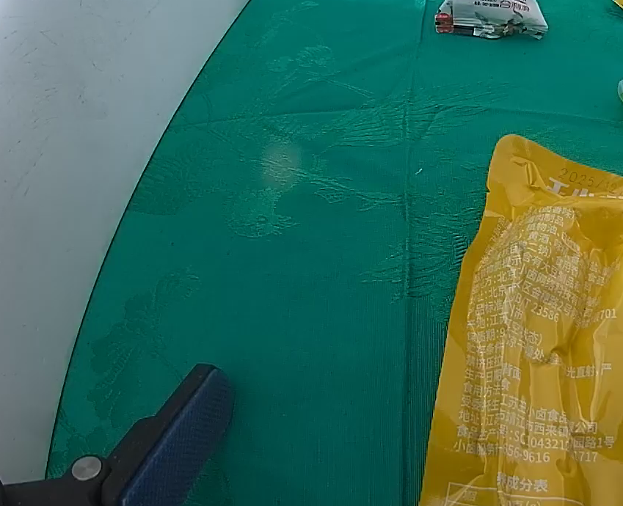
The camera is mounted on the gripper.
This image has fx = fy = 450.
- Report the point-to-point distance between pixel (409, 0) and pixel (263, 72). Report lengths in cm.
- Approx. 10.1 cm.
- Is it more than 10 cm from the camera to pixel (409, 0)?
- Yes.
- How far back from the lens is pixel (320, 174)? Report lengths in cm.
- Approx. 16.0 cm.
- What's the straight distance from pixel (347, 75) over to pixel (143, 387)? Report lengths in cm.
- Approx. 15.2 cm.
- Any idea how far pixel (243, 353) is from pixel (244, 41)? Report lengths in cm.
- Approx. 18.0 cm.
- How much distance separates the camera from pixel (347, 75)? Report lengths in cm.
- Approx. 19.3 cm.
